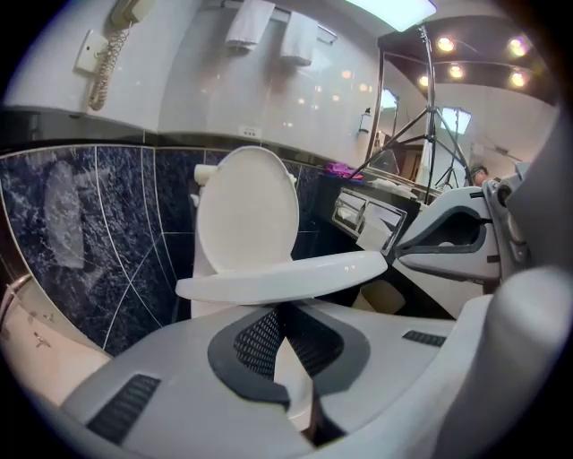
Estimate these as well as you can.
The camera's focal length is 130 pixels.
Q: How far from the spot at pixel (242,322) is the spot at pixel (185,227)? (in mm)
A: 699 millimetres
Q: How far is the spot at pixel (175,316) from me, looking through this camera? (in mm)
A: 552 millimetres
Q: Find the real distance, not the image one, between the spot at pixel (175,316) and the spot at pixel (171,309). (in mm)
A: 51 millimetres
